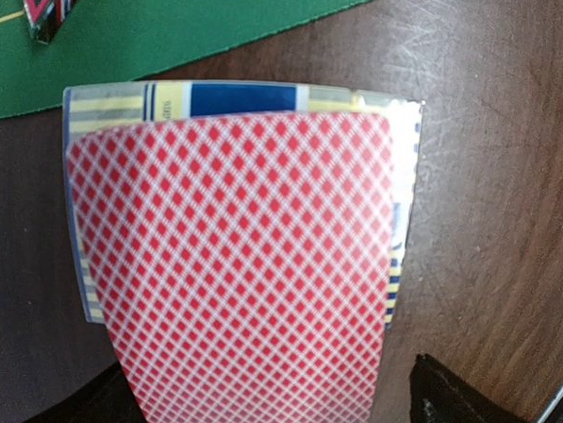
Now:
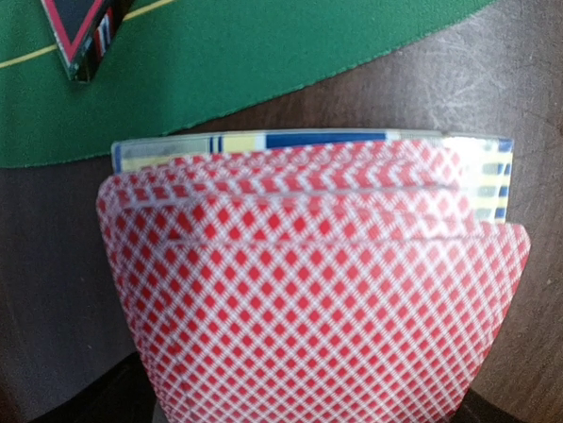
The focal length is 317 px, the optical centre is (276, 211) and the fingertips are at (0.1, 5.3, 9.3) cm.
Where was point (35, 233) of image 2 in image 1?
out of view
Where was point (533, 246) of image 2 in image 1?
[457, 210]
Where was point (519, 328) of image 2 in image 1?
[450, 294]
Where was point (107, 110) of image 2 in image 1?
[64, 68]
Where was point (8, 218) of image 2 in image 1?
out of view
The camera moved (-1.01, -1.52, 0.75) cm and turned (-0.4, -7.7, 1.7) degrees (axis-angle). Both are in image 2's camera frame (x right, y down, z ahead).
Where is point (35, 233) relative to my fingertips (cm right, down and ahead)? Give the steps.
Match in image 1: out of view, so can't triangulate
Depth ≈ 9.1 cm
Right of the camera ≈ -8.6 cm
Down from the camera ≈ 0.8 cm
From the fingertips = (right, down, depth) - fingertips = (-8.6, 0.8, 9.1) - (0.1, 5.3, 9.3) = (-8.7, -4.5, -0.2) cm
Would the fingertips close on that exact spot? no
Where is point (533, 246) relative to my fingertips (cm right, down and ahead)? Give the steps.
Match in image 1: (457, 210)
Lens distortion: too large to triangulate
Depth ≈ 8.3 cm
Right of the camera ≈ 8.8 cm
Down from the camera ≈ 1.2 cm
From the fingertips = (right, down, depth) - fingertips = (8.8, 1.2, 8.3) - (0.1, 5.3, 9.3) = (8.7, -4.1, -1.0) cm
Would the fingertips close on that exact spot? no
